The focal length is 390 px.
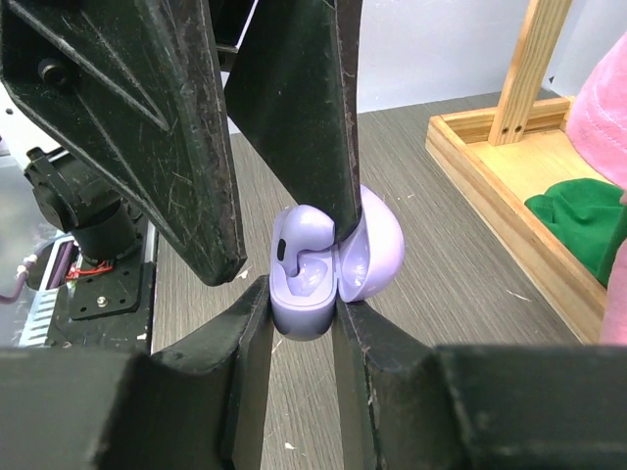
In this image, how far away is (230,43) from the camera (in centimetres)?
14.8

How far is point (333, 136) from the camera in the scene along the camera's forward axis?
4.56 inches

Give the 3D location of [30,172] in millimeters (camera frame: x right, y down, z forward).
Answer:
(-255, -61, 350)

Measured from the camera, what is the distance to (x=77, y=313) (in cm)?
39.7

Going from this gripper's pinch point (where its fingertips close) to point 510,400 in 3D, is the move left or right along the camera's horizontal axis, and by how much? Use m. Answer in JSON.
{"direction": "right", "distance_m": 0.019}

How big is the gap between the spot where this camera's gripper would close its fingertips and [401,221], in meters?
0.35

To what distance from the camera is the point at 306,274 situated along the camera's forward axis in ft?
0.39

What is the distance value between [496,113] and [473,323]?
13.45 inches

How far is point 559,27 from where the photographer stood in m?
0.47

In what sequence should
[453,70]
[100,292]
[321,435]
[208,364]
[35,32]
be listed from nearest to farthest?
[208,364]
[35,32]
[321,435]
[100,292]
[453,70]

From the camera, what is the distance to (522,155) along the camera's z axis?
0.56 meters

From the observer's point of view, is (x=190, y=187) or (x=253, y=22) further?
(x=253, y=22)

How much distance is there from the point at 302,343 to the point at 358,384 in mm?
314

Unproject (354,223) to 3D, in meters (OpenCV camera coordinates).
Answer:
(0.014, -0.005, 0.118)

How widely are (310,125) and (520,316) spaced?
348 mm

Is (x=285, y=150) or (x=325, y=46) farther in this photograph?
(x=285, y=150)

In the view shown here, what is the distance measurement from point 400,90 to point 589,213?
41.4 cm

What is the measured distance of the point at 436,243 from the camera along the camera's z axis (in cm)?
45.1

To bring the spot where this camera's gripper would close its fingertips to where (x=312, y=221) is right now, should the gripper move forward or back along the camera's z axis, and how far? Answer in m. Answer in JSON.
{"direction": "back", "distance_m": 0.028}

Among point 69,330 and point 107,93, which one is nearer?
point 107,93

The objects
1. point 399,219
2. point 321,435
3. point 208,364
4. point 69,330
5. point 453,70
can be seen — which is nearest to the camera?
point 208,364

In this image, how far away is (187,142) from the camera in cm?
8.0

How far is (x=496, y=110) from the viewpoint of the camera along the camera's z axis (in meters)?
0.56

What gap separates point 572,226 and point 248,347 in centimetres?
47.6

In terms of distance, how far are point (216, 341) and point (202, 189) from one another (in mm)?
33

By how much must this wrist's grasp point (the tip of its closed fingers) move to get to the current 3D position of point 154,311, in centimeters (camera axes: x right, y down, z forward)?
(-16.0, 5.8, 25.4)

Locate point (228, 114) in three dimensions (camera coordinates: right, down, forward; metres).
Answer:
(-0.030, -0.048, 0.147)
